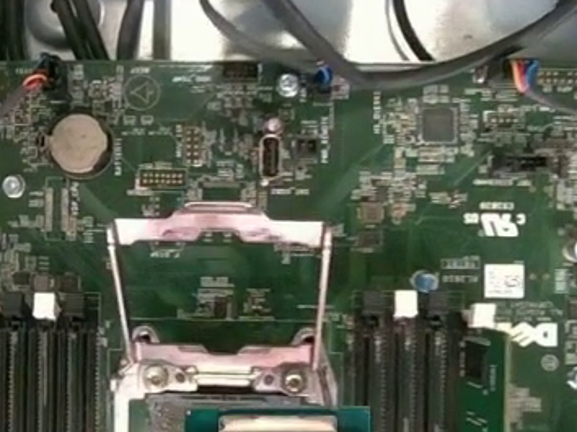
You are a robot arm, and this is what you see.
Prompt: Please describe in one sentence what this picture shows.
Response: The picture shows a computer motherboard from above, with an open metal processor bracket in the middle, memory slots on both sides, and several cables running along the top.

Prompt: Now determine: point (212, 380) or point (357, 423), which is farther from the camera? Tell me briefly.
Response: Point (212, 380) is further away.

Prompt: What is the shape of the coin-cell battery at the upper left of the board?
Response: A round, flat disc.

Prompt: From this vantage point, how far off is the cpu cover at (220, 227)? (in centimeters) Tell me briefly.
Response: I'd say 21.8 cm.

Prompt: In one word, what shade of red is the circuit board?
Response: Green

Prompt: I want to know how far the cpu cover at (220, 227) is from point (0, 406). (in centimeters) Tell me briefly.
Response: ~9.7 cm

